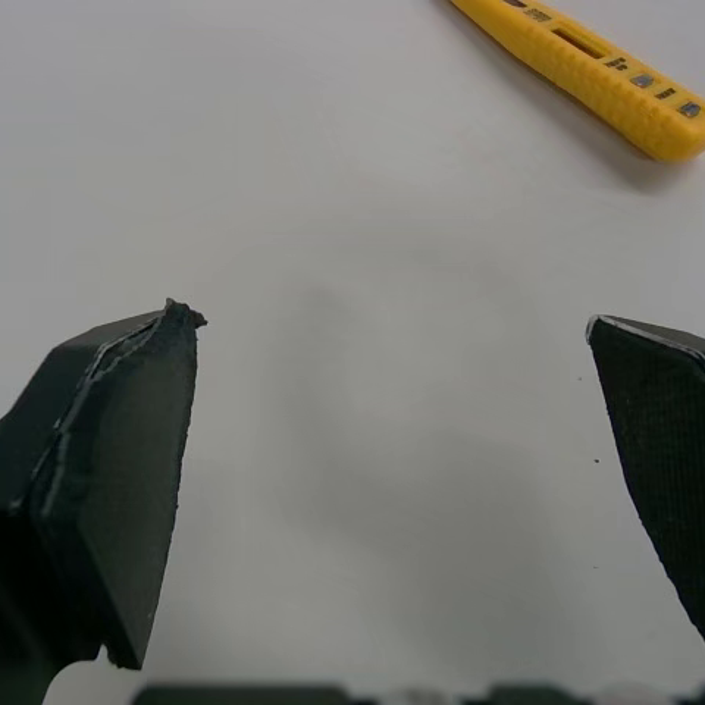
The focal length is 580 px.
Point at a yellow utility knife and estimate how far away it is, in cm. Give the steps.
Pixel: (657, 113)
Opposite edges: (570, 93), (603, 39)
Size in pixels = √((603 − 570)² + (93 − 39)²) = 63 px
Actual size ≈ 1.8 cm
Distance = focal length × actual size ÷ size in pixels = 580 × 1.8 ÷ 63 = 16.6 cm
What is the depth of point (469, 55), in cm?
19.8
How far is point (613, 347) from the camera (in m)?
0.093
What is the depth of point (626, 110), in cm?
16.2
